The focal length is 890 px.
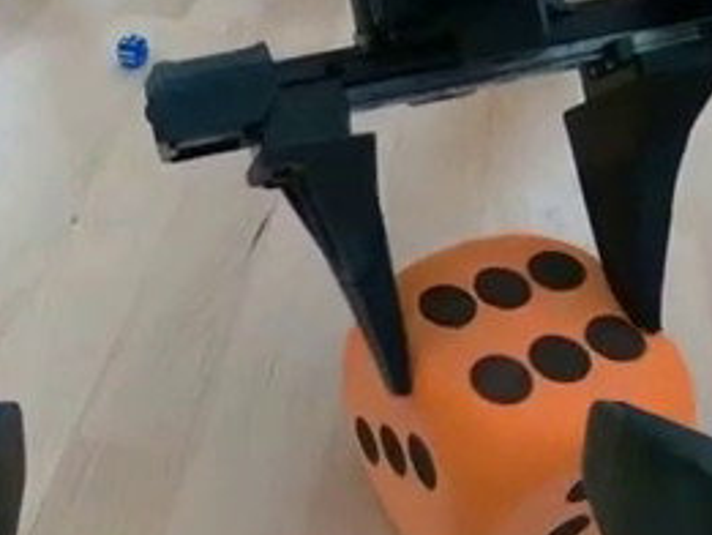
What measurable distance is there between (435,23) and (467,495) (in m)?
0.123

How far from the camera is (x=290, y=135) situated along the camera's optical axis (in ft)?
0.703

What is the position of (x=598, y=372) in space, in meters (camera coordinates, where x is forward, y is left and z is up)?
(0.249, -0.064, -0.028)

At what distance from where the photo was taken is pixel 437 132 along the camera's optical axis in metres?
0.462

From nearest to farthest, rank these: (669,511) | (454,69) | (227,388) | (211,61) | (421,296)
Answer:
1. (669,511)
2. (211,61)
3. (454,69)
4. (421,296)
5. (227,388)

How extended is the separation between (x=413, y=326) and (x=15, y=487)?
0.169 m

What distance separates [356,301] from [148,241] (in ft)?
0.611

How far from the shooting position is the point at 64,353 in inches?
13.64

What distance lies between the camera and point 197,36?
525 mm

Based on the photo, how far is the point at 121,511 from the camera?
298 millimetres

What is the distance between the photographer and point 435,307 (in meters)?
0.262

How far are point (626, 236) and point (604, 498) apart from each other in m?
0.169

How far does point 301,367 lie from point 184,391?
0.047m

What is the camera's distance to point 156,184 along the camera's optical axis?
42.6cm

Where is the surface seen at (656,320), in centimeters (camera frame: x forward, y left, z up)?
(26.3, -8.3, -1.5)

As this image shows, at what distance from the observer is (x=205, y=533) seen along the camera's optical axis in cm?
29.4

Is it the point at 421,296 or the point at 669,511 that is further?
the point at 421,296

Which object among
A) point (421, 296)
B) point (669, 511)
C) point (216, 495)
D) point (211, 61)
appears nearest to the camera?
point (669, 511)

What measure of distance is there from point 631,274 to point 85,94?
327mm

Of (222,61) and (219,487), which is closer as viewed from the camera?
(222,61)

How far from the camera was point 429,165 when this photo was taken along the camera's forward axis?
0.443 metres

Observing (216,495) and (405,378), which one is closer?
(405,378)

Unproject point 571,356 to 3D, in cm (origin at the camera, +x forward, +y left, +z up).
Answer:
(25.1, -5.8, -2.4)
